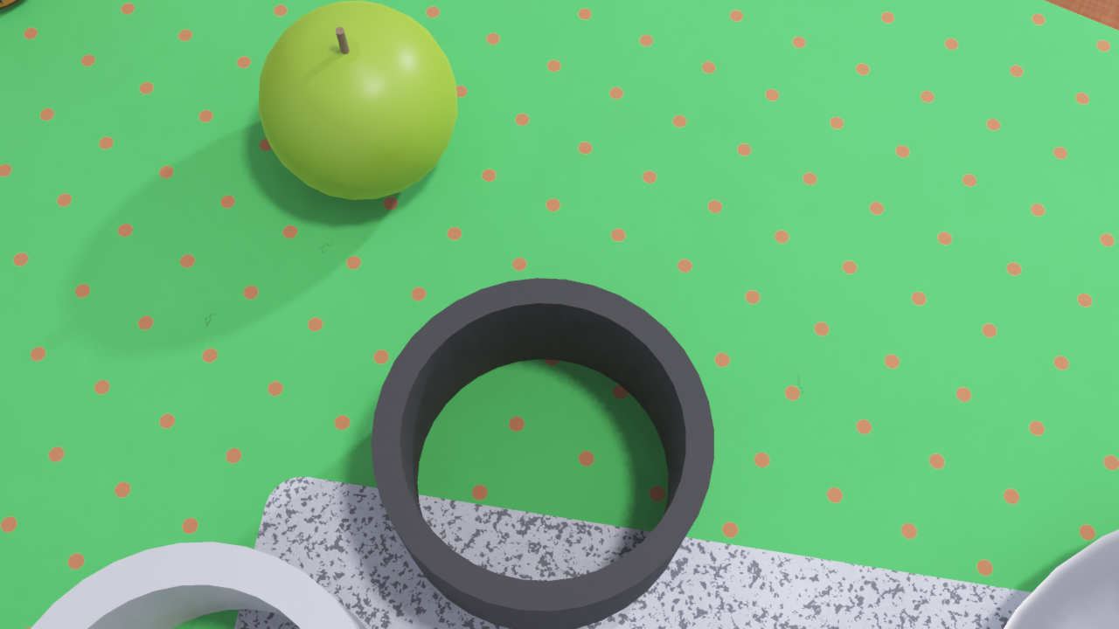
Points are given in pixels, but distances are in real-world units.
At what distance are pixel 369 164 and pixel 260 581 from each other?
12.6cm

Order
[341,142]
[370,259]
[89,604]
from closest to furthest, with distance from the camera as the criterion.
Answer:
[89,604] < [341,142] < [370,259]

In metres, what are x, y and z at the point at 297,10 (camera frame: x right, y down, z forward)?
(-0.092, -0.107, 0.422)

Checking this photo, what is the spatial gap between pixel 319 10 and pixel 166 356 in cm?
11.7

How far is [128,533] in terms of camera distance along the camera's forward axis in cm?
35.5

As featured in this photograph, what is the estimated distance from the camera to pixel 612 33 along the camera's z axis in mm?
421

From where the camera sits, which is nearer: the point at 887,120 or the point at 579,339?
the point at 579,339

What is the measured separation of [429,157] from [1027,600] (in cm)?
21.6

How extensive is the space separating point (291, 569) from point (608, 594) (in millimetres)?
81

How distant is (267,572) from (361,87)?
0.458 ft

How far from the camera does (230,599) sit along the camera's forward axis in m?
0.329

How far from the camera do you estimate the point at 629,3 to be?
425 millimetres

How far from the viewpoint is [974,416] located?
37.2 cm

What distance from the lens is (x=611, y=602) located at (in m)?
0.314

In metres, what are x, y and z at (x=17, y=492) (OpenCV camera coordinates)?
(-0.163, 0.053, 0.359)

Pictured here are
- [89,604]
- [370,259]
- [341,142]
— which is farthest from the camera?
[370,259]

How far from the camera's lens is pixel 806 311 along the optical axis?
38.4 cm

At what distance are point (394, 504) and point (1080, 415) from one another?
0.705 feet

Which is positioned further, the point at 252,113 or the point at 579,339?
the point at 252,113

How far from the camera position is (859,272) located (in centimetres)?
38.9

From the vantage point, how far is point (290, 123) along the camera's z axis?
0.353 meters

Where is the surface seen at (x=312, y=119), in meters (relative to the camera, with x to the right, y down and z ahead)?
(-0.072, -0.057, 0.350)
